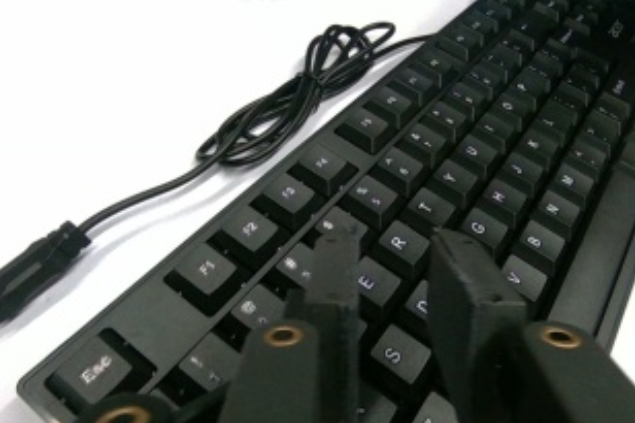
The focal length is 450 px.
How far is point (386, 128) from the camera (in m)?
0.18
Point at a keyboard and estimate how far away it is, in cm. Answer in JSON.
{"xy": [508, 141], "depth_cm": 18.6}
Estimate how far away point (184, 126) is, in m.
0.19
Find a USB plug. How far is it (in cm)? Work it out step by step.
Position in the image: (7, 289)
Edge pixels: (0, 269), (25, 304)
Size in the image = √((25 − 0)² + (304 − 269)²) = 43 px
True size ≈ 1.3 cm
Depth = focal length × true size ÷ size in the image = 450 × 1.3 ÷ 43 = 13.6 cm
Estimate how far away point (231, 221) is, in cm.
14.2
